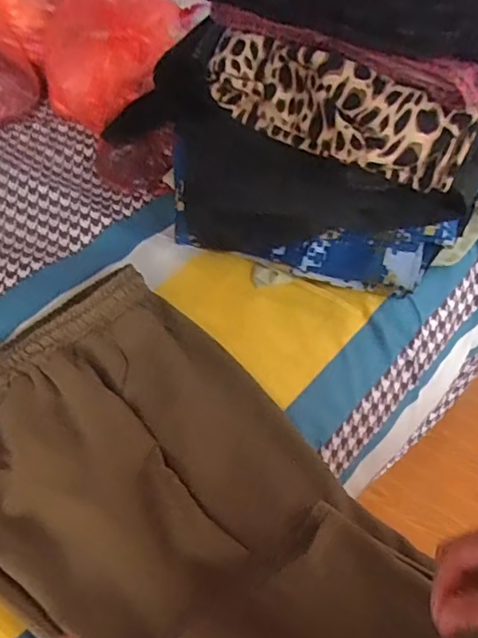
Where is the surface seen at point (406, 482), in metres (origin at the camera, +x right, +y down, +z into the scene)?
(0.339, 0.332, 1.064)

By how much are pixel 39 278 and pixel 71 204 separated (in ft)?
0.513

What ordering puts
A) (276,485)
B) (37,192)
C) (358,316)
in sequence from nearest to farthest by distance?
(276,485), (358,316), (37,192)

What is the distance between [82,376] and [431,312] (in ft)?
1.462

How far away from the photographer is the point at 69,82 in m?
0.983

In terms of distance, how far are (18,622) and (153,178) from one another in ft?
2.051

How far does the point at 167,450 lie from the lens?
0.551 metres

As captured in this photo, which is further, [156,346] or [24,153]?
[24,153]

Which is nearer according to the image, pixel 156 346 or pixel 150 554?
pixel 150 554

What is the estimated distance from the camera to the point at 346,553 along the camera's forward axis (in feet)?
1.467

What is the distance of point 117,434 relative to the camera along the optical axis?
0.557 meters

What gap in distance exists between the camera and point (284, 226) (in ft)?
2.236

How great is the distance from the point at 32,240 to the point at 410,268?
50.7 centimetres

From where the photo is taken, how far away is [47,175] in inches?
34.98

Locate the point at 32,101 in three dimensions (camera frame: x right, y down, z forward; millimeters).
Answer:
(-346, -354, 1019)

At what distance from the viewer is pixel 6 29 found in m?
0.995

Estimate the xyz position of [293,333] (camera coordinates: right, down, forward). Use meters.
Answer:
(0.067, 0.022, 0.673)

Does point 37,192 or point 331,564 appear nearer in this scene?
point 331,564

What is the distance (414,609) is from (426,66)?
19.09 inches

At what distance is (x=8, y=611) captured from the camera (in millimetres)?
448

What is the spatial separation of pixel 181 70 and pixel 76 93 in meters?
0.389

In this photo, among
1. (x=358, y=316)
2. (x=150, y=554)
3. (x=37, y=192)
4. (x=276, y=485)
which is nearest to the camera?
(x=150, y=554)

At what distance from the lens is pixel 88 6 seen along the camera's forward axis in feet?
3.266
